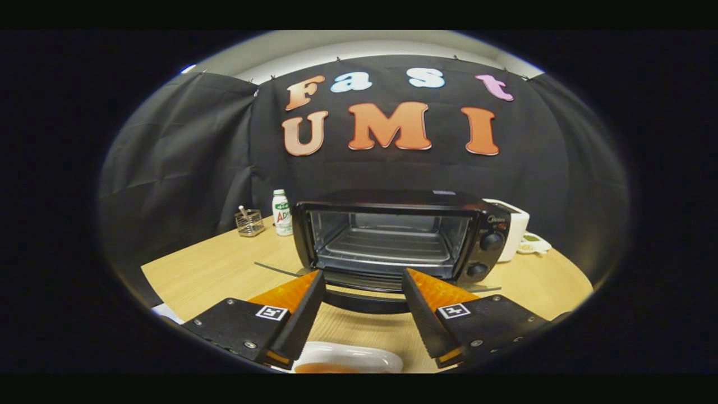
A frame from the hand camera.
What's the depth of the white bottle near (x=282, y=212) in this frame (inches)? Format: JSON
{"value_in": 25.1}
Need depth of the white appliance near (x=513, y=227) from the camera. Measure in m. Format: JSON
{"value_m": 0.305}
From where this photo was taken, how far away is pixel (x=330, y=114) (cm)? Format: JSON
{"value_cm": 81.5}
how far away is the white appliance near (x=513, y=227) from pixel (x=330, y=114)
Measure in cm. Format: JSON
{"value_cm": 93.9}
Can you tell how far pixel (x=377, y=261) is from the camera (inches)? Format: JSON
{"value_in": 12.9}
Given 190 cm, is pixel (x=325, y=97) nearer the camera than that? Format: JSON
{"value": true}
